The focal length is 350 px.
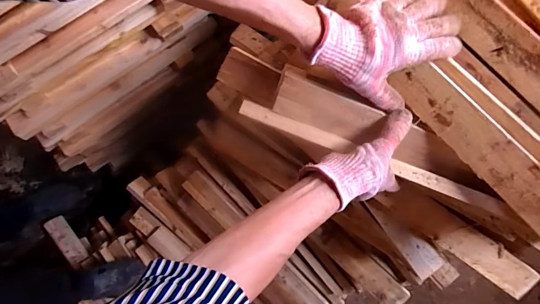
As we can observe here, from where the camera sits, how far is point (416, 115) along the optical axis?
433mm

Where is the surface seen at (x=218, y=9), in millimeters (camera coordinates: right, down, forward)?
(-48, -133, 324)

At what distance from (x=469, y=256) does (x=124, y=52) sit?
2.525 ft

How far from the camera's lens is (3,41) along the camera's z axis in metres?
0.532

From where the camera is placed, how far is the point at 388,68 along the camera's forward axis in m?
0.397

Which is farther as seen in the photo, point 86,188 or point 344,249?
point 86,188

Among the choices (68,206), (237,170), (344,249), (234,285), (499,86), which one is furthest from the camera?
(68,206)

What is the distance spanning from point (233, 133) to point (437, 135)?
1.487ft

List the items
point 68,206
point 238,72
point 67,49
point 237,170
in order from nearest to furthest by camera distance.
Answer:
point 238,72
point 67,49
point 237,170
point 68,206

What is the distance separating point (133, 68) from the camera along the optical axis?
82.1 cm

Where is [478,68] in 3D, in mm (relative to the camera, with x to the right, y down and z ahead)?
(256, -103, 429)

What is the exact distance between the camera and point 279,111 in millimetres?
454

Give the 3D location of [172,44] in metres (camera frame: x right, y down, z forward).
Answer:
(-0.238, -0.261, 0.848)

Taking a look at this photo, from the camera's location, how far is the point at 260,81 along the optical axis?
49.7cm

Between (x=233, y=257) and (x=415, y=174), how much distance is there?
26.3 cm

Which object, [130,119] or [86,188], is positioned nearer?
[130,119]

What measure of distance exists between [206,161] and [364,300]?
134.5 centimetres

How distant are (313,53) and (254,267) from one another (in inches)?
8.68

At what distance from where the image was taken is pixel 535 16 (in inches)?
16.23

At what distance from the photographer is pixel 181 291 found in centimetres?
29.3

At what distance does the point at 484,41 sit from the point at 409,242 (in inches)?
12.67

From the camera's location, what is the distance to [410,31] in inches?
15.49

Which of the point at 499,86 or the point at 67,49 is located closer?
the point at 499,86
